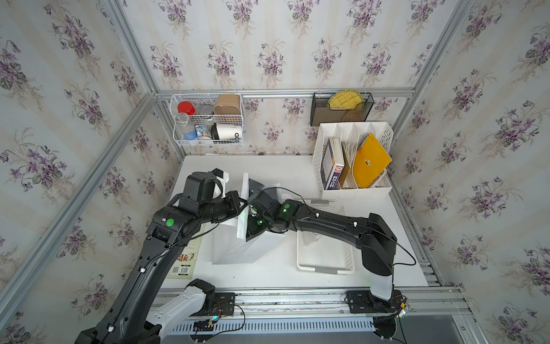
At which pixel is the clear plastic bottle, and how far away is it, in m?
(186, 130), 0.928 m
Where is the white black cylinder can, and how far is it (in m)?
(218, 131), 0.930 m
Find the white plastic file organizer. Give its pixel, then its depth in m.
(351, 160), 0.887 m
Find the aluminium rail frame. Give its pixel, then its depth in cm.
(394, 304), 73.6 cm
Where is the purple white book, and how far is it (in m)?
(331, 169), 0.899 m
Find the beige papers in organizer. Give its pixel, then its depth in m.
(349, 146), 0.943 m
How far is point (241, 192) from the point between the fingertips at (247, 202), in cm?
3.6
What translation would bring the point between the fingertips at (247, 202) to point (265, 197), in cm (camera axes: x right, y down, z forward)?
6.1, -1.9, -4.3
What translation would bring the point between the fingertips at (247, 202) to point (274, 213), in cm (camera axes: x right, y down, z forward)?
8.8, 2.8, -4.2
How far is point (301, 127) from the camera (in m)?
1.141
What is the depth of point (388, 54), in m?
0.869
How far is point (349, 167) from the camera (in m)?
0.859
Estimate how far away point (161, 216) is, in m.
0.425
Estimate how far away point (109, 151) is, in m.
0.695
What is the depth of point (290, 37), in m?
0.821
